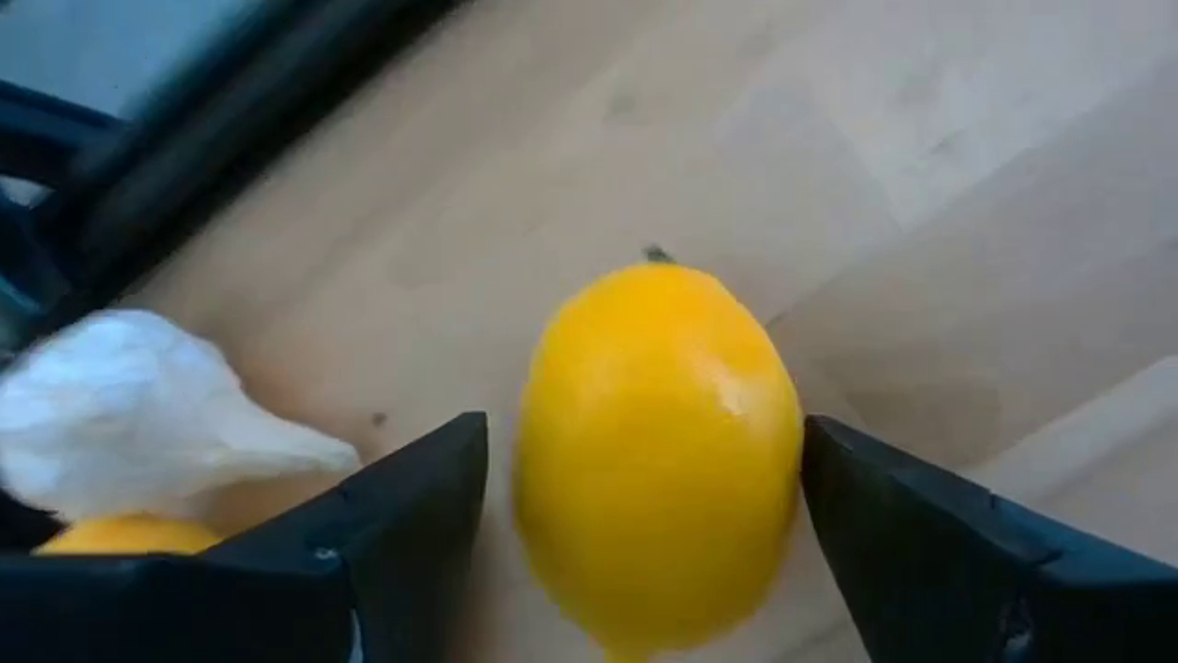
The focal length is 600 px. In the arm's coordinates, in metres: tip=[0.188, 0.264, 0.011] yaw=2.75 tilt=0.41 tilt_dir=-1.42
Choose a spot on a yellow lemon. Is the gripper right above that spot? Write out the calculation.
Yellow lemon: at (124, 535)
Going straight down, the gripper lands at: (649, 441)
Offset right in the image ≈ -0.112 m
Offset up in the image ≈ -0.022 m
Image right, in the arm's axes = (cos(yaw), sin(yaw)) = (cos(2.75), sin(2.75)) = (-0.924, 0.382)
Image up, in the arm's axes = (-sin(yaw), cos(yaw)) = (-0.382, -0.924)
Move = offset right · image right + offset up · image up = -0.112 · (-0.924, 0.382) + (-0.022) · (-0.382, -0.924) = (0.112, -0.022) m
New position = tip + move = (0.188, 0.264) + (0.112, -0.022) = (0.300, 0.242) m
Distance to move = √(0.112² + (-0.022)²) = 0.114 m
Lined up (within 0.02 m)? 0.114 ≥ 0.02, so no
